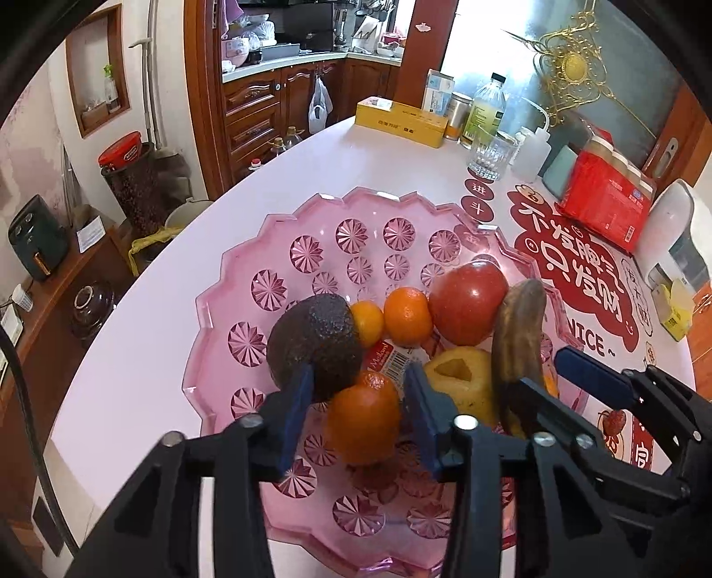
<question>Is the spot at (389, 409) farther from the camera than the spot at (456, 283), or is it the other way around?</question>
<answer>The spot at (456, 283)</answer>
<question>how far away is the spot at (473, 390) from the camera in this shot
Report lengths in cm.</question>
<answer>14 cm</answer>
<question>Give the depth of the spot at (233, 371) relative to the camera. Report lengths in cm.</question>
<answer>14 cm</answer>
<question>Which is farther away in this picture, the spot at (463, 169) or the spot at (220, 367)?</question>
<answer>The spot at (463, 169)</answer>
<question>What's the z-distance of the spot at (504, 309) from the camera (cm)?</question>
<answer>15 cm</answer>
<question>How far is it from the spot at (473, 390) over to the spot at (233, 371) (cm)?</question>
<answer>14 cm</answer>
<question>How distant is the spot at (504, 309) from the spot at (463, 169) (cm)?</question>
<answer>39 cm</answer>
